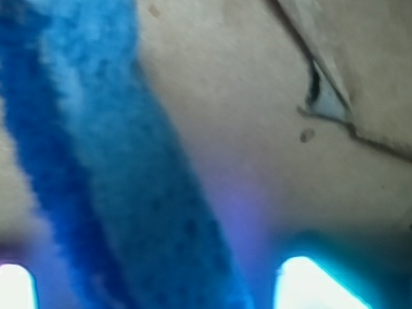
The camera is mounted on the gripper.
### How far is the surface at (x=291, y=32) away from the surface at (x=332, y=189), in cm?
around 3.9 cm

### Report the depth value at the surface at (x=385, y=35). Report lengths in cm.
around 9.3 cm

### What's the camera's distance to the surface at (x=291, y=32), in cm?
around 8.8 cm

